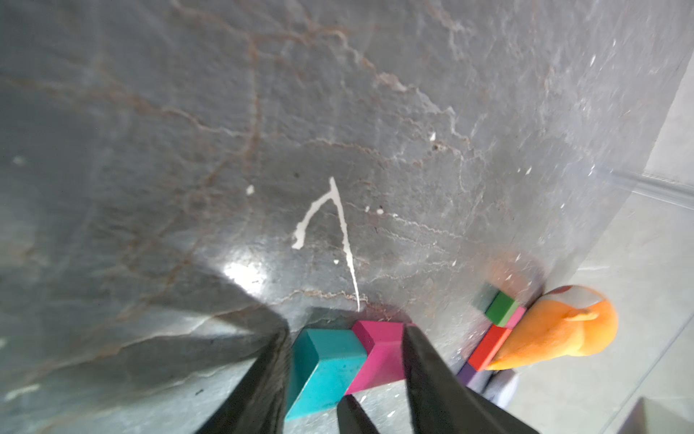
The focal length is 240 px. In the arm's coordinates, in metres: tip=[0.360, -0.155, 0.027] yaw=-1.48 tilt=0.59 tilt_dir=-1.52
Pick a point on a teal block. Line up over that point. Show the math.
Teal block: at (327, 369)
Spot straight below the gripper: (340, 337)
Gap right in the image ≈ -0.009 m
Gap up in the image ≈ -0.004 m
Image right, in the arm's axes = (cos(yaw), sin(yaw)) = (cos(-1.48), sin(-1.48)) = (0.091, -0.996)
Image up, in the arm's axes = (-sin(yaw), cos(yaw)) = (0.996, 0.091)
Move = gap right × image right + gap up × image up = -0.009 × (0.091, -0.996) + (-0.004) × (0.996, 0.091) = (-0.005, 0.009) m
Goal = tip + move = (0.360, -0.155) + (-0.005, 0.009) = (0.355, -0.146) m
Length of the move = √((-0.005)² + 0.009²) = 0.010 m
Already lined up (within 0.02 m)? 0.010 < 0.02, so yes
